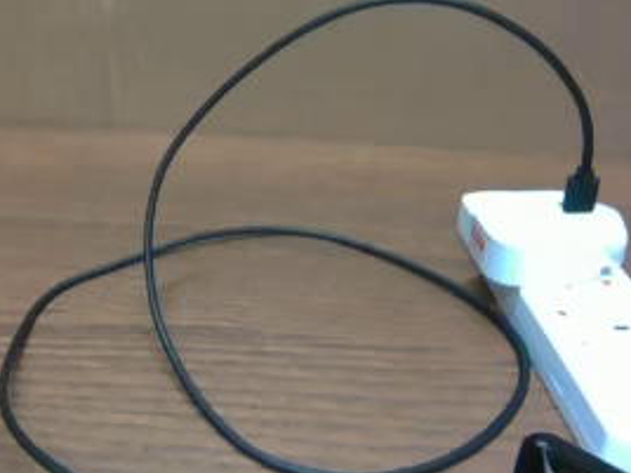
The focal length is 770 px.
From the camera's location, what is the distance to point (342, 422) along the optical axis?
0.356m

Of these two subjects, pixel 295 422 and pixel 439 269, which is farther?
pixel 439 269

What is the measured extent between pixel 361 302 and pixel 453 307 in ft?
0.158

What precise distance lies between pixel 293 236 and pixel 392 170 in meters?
0.124

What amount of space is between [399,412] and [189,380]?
0.095 meters

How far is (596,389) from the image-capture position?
35.7 centimetres

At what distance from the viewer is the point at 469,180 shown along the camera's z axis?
579mm

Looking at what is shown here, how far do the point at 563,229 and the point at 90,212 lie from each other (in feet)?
0.923

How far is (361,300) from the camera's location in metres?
0.439

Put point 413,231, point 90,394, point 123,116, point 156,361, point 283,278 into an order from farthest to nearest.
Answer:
point 123,116 → point 413,231 → point 283,278 → point 156,361 → point 90,394

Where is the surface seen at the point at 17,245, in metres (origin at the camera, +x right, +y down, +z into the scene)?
(-0.185, 0.007, 0.454)

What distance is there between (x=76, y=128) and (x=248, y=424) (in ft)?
1.192

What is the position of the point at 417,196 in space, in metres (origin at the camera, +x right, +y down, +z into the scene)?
(0.067, -0.028, 0.551)

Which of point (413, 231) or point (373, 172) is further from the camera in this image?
point (373, 172)

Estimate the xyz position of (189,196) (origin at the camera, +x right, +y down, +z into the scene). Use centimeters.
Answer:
(-8.8, -2.8, 52.7)

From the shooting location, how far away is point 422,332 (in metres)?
0.419

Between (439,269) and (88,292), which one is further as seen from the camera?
(439,269)

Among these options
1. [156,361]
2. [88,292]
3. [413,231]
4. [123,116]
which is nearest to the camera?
[156,361]

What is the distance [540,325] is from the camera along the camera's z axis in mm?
391

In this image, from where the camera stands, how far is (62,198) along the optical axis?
509 millimetres

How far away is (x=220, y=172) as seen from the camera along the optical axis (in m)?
0.559

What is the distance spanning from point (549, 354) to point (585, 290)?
47mm

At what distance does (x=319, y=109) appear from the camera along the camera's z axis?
0.617 meters
